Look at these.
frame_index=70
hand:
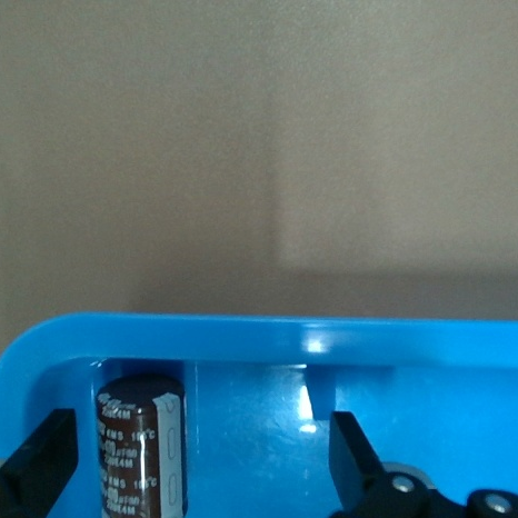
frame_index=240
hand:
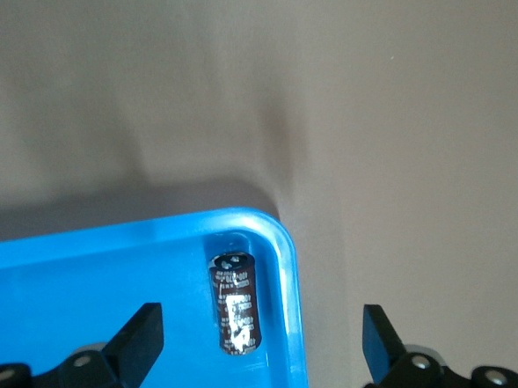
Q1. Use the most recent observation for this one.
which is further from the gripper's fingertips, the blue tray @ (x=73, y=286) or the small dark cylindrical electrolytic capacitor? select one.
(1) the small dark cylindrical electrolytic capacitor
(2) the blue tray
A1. (2)

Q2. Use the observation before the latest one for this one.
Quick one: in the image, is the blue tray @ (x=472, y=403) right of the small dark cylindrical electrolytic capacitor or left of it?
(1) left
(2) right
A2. (2)

